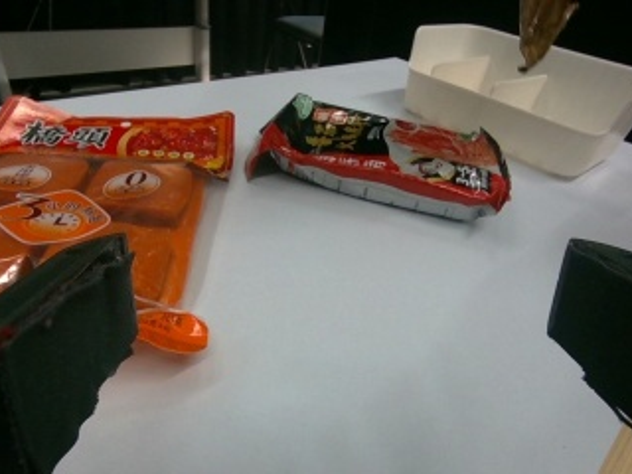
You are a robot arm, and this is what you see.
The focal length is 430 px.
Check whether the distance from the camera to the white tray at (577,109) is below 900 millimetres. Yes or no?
Yes
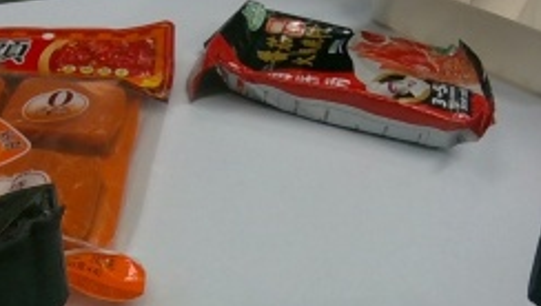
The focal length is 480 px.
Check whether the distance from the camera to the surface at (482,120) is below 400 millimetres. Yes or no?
Yes
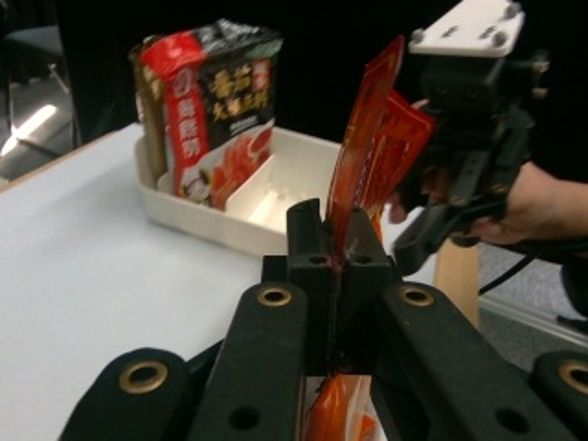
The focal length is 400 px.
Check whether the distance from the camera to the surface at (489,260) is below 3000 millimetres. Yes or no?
Yes
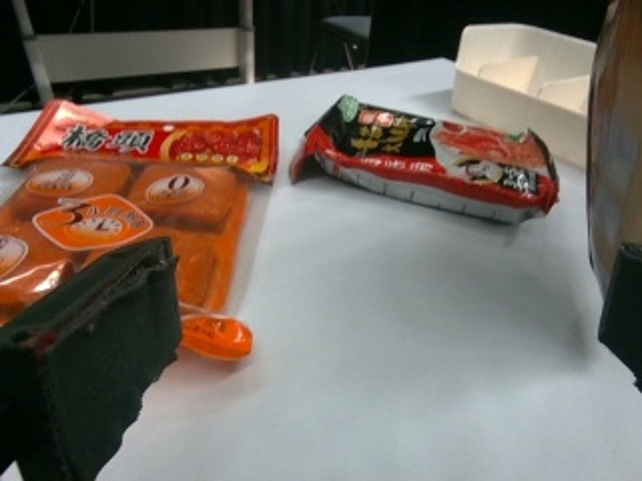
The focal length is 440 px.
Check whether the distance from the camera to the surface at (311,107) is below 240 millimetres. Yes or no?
No
